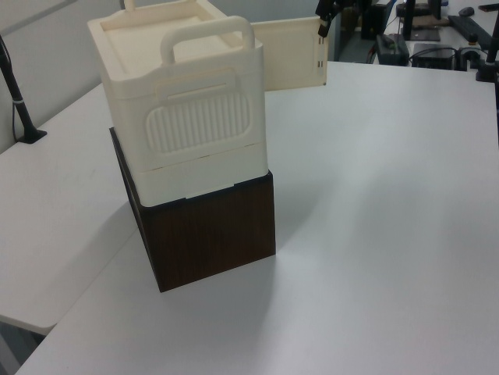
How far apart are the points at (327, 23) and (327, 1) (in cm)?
5.0
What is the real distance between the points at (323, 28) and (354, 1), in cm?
8.7
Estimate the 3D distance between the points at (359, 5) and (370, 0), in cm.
4.1
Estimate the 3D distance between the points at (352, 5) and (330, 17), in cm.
6.5
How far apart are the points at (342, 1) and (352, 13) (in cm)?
8.4
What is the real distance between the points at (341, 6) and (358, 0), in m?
0.05
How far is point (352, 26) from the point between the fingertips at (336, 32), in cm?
4.6
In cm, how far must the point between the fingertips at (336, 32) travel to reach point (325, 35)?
5.0
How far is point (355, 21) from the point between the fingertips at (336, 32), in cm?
5.1
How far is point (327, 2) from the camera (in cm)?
97.8
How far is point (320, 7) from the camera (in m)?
0.99
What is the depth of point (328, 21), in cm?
101.6
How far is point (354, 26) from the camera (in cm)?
108.1
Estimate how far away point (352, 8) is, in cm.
106.7
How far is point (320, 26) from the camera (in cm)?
102.8
